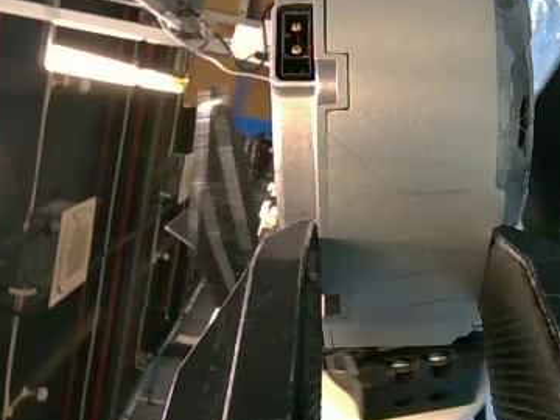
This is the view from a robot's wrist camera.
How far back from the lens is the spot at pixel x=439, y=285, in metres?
Looks like 0.096 m.

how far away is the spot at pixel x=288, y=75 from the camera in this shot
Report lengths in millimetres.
The camera is 106 mm from the spot at pixel x=288, y=75.

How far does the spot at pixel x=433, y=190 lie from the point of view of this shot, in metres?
It's roughly 0.090 m from the lens.

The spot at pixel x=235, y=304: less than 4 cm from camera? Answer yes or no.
No.

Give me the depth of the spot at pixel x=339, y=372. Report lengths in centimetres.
It's 16.7 cm away.

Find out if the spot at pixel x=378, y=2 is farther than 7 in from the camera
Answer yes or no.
No.

